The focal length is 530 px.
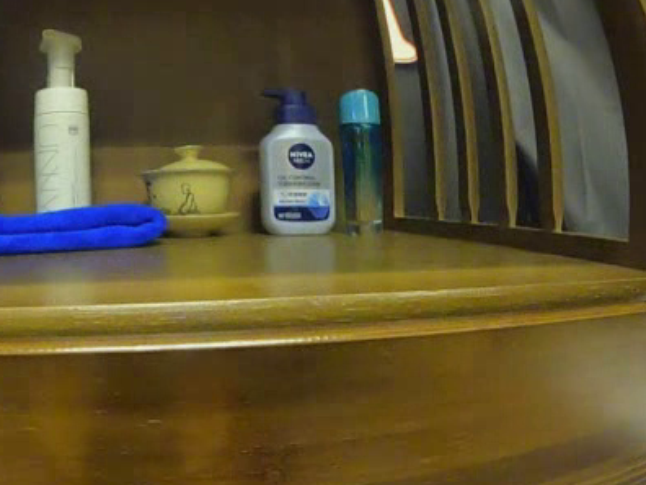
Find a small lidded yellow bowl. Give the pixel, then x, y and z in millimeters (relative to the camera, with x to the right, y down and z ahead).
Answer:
(193,188), at (-98, -49, 404)

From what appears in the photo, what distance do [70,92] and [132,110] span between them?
113 millimetres

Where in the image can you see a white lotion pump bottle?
[297,164]

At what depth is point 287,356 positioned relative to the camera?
15.5cm

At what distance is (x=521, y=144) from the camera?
1.232 ft

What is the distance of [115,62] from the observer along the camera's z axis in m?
0.465

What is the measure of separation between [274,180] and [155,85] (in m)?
0.170

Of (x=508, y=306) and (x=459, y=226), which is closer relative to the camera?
(x=508, y=306)

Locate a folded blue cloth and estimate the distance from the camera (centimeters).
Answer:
(64, 229), 31.2 centimeters

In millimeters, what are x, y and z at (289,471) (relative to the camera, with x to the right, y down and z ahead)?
(-7, 81, 153)

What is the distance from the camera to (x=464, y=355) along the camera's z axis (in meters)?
0.172

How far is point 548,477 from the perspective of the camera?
0.187 meters

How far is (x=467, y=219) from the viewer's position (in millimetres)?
432

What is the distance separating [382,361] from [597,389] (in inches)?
4.20

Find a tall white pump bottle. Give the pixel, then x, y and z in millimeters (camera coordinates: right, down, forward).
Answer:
[62,126], at (-186, -105, 357)

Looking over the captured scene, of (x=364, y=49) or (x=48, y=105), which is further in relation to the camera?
(x=364, y=49)

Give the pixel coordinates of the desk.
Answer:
(134, 294)

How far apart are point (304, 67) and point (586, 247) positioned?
349 millimetres

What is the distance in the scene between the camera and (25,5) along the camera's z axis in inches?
16.84

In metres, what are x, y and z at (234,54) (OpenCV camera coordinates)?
(-0.075, -0.217, 0.505)

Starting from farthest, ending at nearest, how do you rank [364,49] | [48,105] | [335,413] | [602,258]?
1. [364,49]
2. [48,105]
3. [602,258]
4. [335,413]

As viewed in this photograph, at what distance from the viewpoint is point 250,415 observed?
15.1 cm
